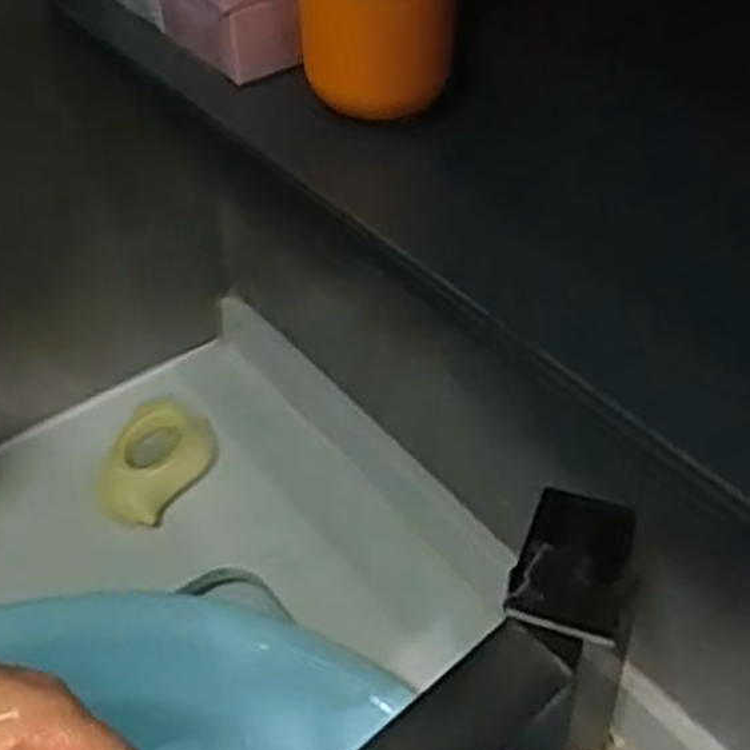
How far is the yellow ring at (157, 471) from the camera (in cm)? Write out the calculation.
Endpoints: (196, 412), (114, 521)
Actual size ≈ 9.6 cm
Size in the image = √((196 - 114)² + (521 - 412)²) = 136 px
Focal length ≈ 990 px
Depth = focal length × actual size / size in the image = 990 × 9.6 / 136 = 69.9 cm
